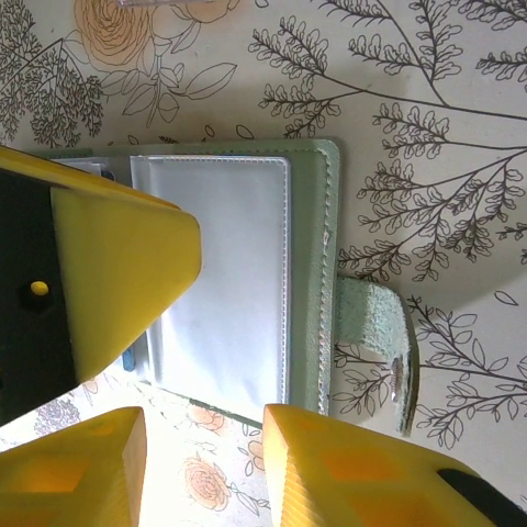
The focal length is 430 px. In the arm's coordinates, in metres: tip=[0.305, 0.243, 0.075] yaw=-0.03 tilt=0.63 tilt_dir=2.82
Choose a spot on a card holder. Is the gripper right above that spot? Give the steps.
Card holder: at (230, 286)
Spot straight below the gripper: (302, 334)
Offset right in the image ≈ -0.026 m
Offset up in the image ≈ 0.012 m
Image right, in the arm's axes = (cos(yaw), sin(yaw)) = (cos(-0.03), sin(-0.03)) = (1.000, -0.030)
Image up, in the arm's axes = (-sin(yaw), cos(yaw)) = (0.030, 1.000)
Move = offset right × image right + offset up × image up = -0.026 × (1.000, -0.030) + 0.012 × (0.030, 1.000) = (-0.026, 0.013) m
Goal = tip + move = (0.305, 0.243) + (-0.026, 0.013) = (0.279, 0.256) m
Distance to move = √((-0.026)² + 0.013²) = 0.029 m
Lined up (within 0.02 m)? 0.029 ≥ 0.02, so no
